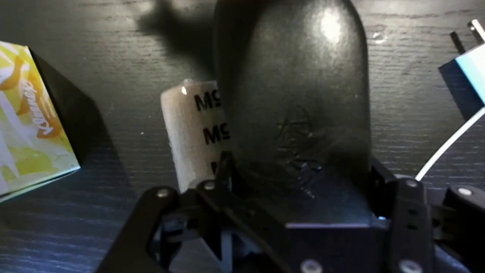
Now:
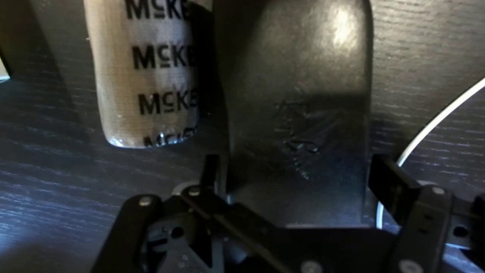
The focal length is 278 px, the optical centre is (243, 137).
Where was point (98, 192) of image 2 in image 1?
hidden
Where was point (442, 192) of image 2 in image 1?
on the gripper
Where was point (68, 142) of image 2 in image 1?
[124, 215]
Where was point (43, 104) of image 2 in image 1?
[105, 185]
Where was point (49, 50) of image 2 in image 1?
[112, 144]
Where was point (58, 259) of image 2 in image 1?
out of view
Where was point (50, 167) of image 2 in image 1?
[109, 237]
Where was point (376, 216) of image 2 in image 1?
hidden
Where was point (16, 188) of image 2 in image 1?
[79, 258]
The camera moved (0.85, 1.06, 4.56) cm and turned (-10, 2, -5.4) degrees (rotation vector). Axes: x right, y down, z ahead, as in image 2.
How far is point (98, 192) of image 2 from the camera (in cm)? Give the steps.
Same point in image 1: hidden, so can't triangulate
Depth ≈ 19.8 cm
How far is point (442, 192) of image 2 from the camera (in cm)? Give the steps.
Same point in image 1: it moves with the camera, so can't triangulate
Depth ≈ 11.4 cm
